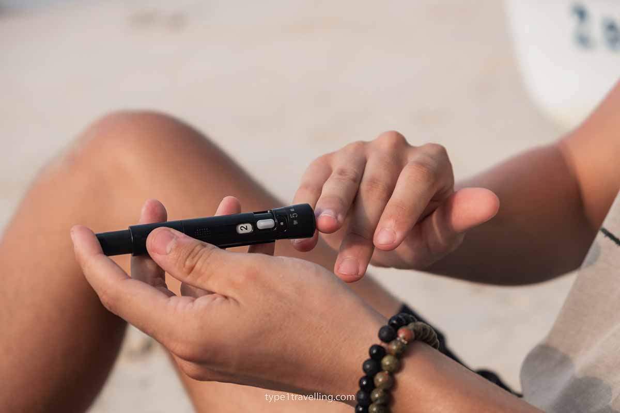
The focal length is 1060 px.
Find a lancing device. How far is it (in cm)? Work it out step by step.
Location: (221, 229)
Endpoints: (100, 241), (312, 220)
Apparent size = √((312 − 100)² + (241 − 220)²) = 213 px
Actual size ≈ 11.3 cm
Depth = focal length × actual size ÷ apparent size = 1060 × 11.3 ÷ 213 = 56.2 cm
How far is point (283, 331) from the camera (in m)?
0.52
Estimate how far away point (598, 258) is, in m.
0.61
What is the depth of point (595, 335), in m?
0.60
